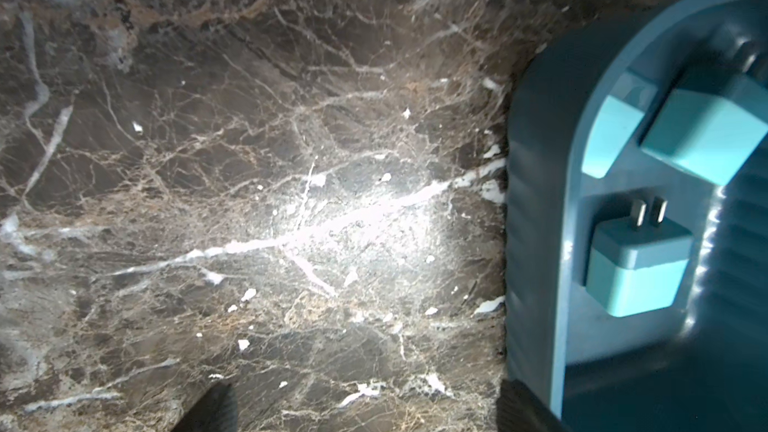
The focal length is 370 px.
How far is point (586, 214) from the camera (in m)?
0.21
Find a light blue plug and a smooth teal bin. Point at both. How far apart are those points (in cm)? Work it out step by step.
Light blue plug: pixel (719, 114), depth: about 17.1 cm
Smooth teal bin: pixel (682, 388), depth: about 24.4 cm
Difference across the image: about 16.1 cm
Depth difference = 24.4 - 17.1 = 7.3 cm
Straight-line distance = sqrt(difference across the image^2 + depth difference^2) = sqrt(16.1^2 + 7.3^2) = 17.7 cm
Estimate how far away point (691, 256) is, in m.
0.23
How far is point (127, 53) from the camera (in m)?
0.15
